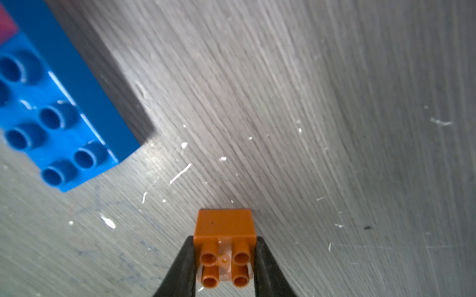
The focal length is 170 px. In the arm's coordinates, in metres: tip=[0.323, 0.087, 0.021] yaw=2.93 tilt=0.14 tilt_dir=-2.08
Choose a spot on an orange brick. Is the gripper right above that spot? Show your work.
Orange brick: pixel (224, 222)
Spot straight below the gripper: (232, 244)
Gap right in the image ≈ -0.004 m
Gap up in the image ≈ 0.015 m
Image right, in the arm's axes = (cos(yaw), sin(yaw)) = (cos(2.93), sin(2.93)) = (-0.978, 0.210)
Image up, in the arm's axes = (-sin(yaw), cos(yaw)) = (-0.210, -0.978)
Move = gap right · image right + gap up · image up = -0.004 · (-0.978, 0.210) + 0.015 · (-0.210, -0.978) = (0.001, -0.016) m
Goal = tip + move = (0.323, 0.087) + (0.001, -0.016) = (0.324, 0.071) m
Distance to move = √(0.001² + (-0.016)²) = 0.016 m
Lined up (within 0.02 m)? 0.016 < 0.02, so yes
